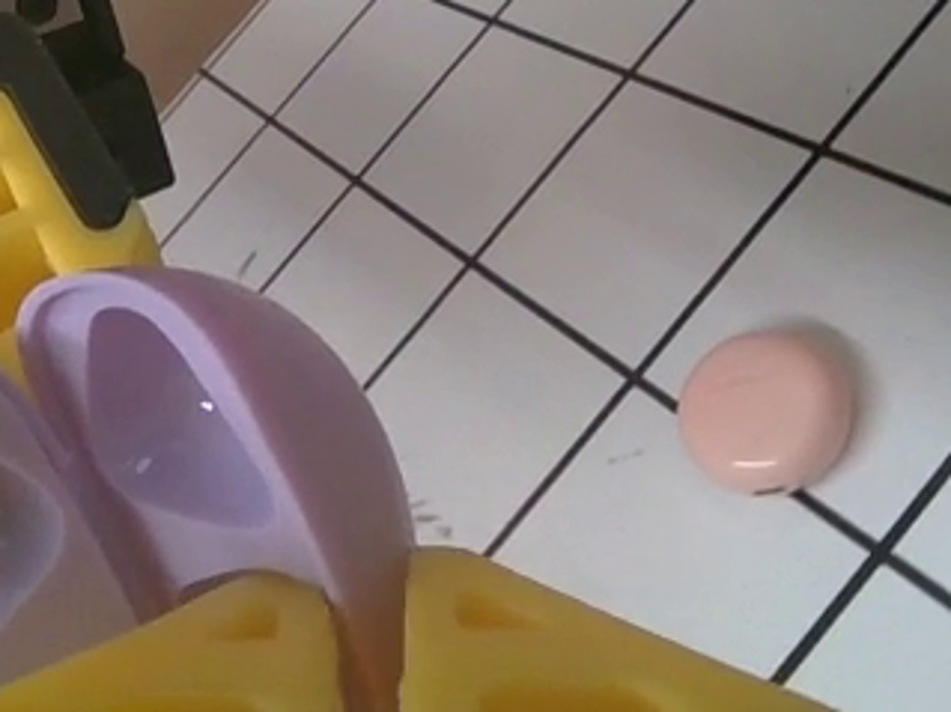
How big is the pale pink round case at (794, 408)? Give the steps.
Actual size: about 5.0 cm
Edge pixels: (678, 408), (860, 408)
Size in the image = 860 - 678 = 182 px
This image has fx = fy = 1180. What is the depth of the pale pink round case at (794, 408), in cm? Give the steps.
Depth = focal length * actual size / size in the image = 1180 * 5.0 / 182 = 32.4 cm
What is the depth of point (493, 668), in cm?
7.2
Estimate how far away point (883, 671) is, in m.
0.292
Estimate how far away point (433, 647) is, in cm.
7.4
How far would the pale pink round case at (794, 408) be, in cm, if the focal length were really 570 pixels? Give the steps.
Depth = focal length * actual size / size in the image = 570 * 5.0 / 182 = 15.7 cm
